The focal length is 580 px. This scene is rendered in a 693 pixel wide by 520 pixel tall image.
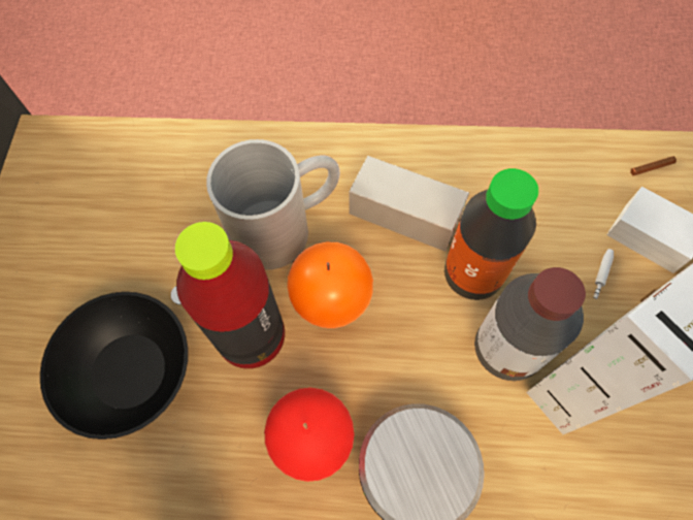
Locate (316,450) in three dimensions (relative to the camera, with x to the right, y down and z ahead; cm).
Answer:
(-2.0, 12.6, 38.2)

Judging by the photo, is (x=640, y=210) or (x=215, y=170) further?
(x=640, y=210)

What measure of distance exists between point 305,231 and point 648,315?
27.7cm

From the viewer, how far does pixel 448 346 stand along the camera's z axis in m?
0.468

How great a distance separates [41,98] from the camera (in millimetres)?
1483

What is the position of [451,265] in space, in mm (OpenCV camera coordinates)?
(83, 4, 464)

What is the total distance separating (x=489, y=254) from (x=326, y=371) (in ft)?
0.515

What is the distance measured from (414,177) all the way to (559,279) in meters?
0.168

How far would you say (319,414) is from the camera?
15.36 inches

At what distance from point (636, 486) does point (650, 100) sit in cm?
127.5

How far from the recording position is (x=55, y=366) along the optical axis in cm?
43.8

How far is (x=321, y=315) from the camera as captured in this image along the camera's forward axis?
1.416 feet

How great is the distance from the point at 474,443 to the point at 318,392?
0.113 m

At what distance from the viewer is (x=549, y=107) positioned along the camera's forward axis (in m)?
1.443

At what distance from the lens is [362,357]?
46.4cm

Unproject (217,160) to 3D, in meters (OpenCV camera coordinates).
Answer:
(-0.098, -0.075, 0.434)

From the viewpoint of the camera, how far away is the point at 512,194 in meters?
0.369

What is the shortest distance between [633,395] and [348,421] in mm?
177

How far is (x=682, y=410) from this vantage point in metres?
0.446
